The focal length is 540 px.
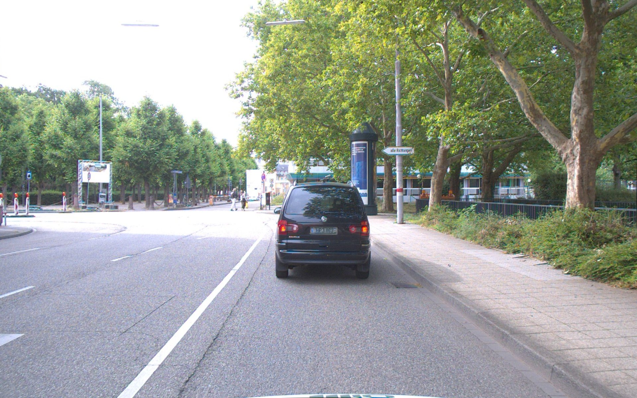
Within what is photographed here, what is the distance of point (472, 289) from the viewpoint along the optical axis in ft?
26.5

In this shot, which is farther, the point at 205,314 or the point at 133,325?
the point at 205,314

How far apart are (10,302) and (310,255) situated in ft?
14.4

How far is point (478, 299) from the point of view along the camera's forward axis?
7283mm

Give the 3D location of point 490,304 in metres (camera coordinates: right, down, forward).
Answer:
(2.21, 1.37, 7.09)

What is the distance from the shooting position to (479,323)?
6586mm

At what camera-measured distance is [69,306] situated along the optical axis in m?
7.15

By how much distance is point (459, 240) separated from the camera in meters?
15.2

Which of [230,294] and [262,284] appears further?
[262,284]

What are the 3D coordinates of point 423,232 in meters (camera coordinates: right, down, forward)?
(3.35, 1.19, 18.05)

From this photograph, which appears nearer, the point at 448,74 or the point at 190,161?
the point at 448,74

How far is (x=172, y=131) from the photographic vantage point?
2193 inches

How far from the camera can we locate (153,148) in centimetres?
4657

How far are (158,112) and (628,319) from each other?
4775 centimetres

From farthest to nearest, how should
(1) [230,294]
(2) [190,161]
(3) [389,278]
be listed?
(2) [190,161], (3) [389,278], (1) [230,294]

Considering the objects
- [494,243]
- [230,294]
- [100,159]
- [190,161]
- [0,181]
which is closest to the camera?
[230,294]

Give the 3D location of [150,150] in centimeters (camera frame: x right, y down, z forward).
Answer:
(-1491, -369, 4610)

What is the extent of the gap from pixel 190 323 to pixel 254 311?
3.18ft

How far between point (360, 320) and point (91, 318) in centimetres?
329

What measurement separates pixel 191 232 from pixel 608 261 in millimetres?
15693

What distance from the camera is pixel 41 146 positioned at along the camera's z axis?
55.3m

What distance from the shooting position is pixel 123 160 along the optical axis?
4605cm

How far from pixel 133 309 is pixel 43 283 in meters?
2.88
